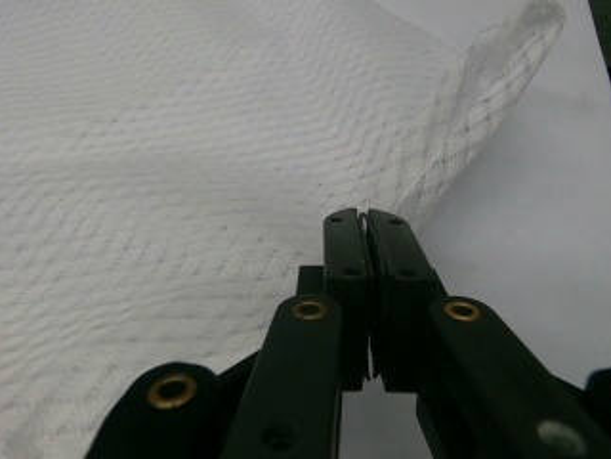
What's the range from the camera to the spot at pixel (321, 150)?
16.3 centimeters
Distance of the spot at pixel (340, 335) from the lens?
6.6 centimeters
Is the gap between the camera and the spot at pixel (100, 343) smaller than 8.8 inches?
yes
